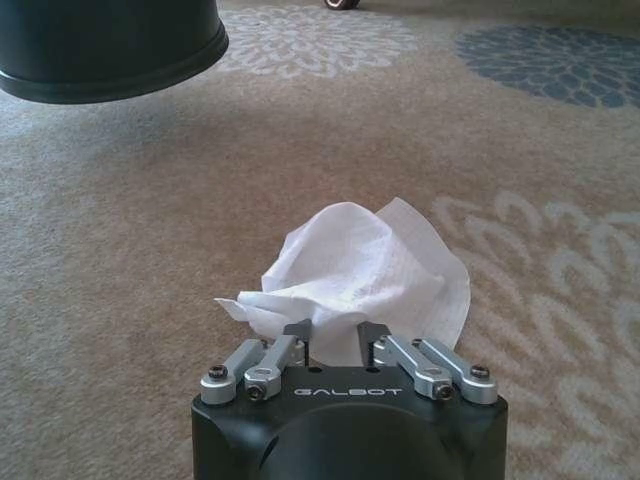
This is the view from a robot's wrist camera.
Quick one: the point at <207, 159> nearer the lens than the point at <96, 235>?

no

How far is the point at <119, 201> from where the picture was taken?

About 33.8 centimeters from the camera.

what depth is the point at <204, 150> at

It's 40.1 centimeters away.

